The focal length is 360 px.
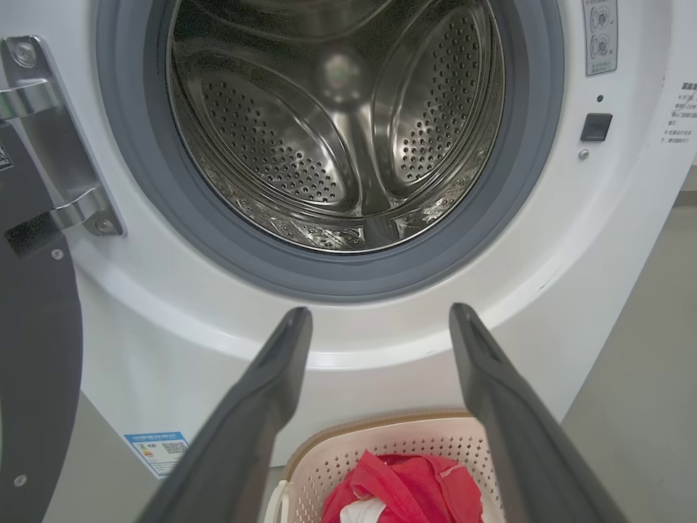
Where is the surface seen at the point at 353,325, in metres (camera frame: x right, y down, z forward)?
(0.007, 0.073, 0.400)

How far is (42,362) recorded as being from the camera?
25.2 cm

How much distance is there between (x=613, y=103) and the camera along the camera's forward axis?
0.819 ft

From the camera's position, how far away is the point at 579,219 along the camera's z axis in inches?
11.96

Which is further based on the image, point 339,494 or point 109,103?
point 339,494

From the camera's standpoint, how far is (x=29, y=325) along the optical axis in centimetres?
24.8

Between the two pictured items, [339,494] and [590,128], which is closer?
[590,128]

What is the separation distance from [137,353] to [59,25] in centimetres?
27.9

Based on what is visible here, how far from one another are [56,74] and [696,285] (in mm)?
1327

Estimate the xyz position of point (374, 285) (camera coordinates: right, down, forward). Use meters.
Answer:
(0.028, 0.026, 0.374)

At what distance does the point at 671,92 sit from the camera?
23.0 centimetres

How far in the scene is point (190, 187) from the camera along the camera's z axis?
32.9 centimetres

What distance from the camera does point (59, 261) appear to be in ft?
0.894

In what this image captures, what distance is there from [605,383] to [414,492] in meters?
0.499

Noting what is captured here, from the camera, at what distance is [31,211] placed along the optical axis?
0.255 meters

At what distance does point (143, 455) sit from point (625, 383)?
82.2cm

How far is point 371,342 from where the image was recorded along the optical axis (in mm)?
410

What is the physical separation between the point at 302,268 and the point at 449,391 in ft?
0.810

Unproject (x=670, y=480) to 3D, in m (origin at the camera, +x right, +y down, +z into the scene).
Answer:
(0.507, 0.347, 0.459)

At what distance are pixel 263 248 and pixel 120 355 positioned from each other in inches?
7.06
